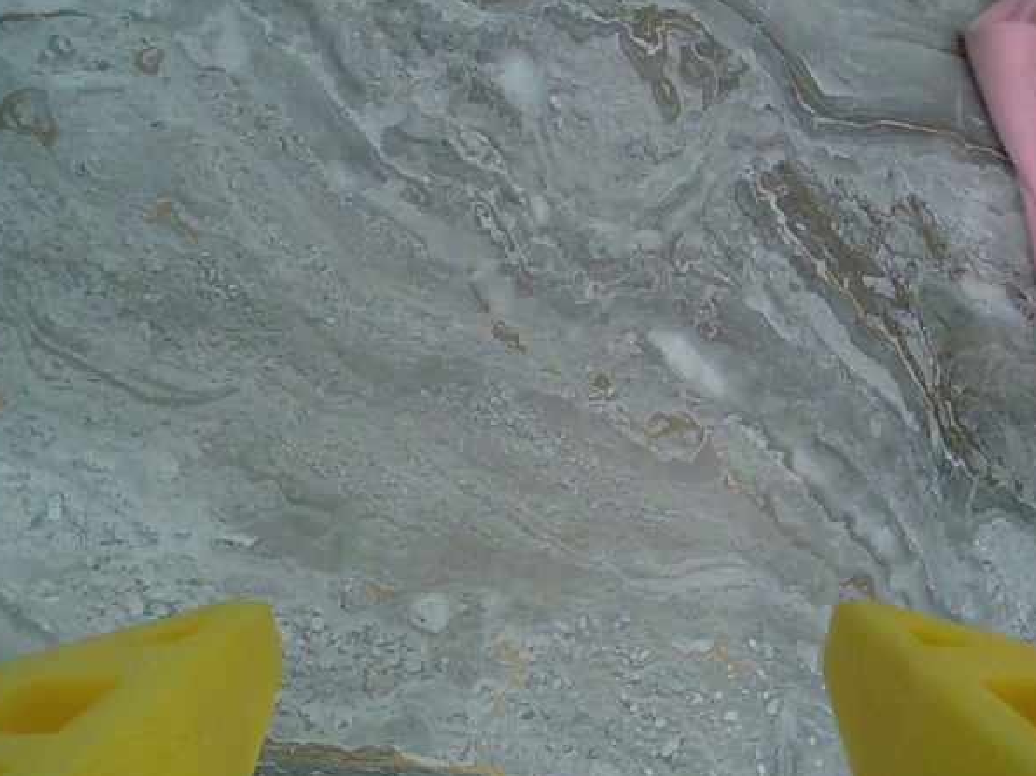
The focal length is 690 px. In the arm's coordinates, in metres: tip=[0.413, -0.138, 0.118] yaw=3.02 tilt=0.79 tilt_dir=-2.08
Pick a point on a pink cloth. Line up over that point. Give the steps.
Pink cloth: pixel (1029, 42)
Spot straight below the gripper: (418, 606)
Error right in the image: about 0.280 m
Error up in the image: about 0.257 m
Image right, in the arm's axes = (cos(yaw), sin(yaw)) = (cos(3.02), sin(3.02)) = (-0.993, 0.121)
Image up, in the arm's axes = (-sin(yaw), cos(yaw)) = (-0.121, -0.993)
Move = error right * image right + error up * image up = 0.280 * (-0.993, 0.121) + 0.257 * (-0.121, -0.993) = (-0.309, -0.221) m
New position = tip + move = (0.413, -0.138) + (-0.309, -0.221) = (0.104, -0.359) m
Length of the move = sqrt((-0.309)^2 + (-0.221)^2) = 0.380 m
Already lined up (within 0.02 m)? 0.380 >= 0.02, so no
